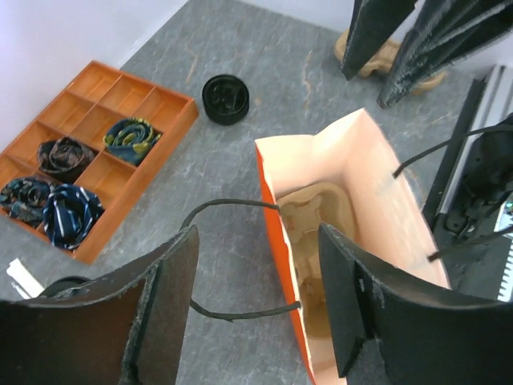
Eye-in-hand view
Query: How much lateral travel brings the tool tip in line with the tan pulp cup carrier at (309, 233)?
Result: right by 2.7 inches
Query: After going 9 inches forward, am I still short of the tan pulp cup carrier at (309, 233)? Answer yes or no.
Result: no
